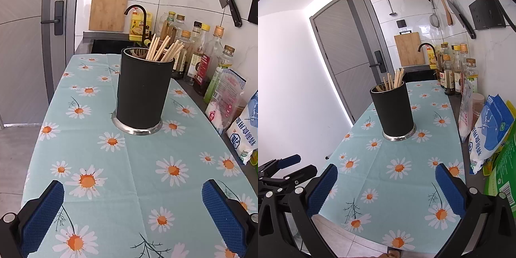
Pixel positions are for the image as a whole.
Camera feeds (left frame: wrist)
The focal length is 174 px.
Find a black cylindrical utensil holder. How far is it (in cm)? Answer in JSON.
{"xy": [143, 91], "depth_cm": 31.8}
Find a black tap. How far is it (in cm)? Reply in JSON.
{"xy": [144, 21], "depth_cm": 97.9}
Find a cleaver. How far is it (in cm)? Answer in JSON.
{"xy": [227, 0], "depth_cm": 39.3}
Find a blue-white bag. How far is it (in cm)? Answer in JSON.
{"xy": [257, 126], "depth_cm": 32.4}
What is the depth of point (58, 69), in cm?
127.0
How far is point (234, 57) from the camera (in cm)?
44.9
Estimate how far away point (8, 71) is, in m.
1.148
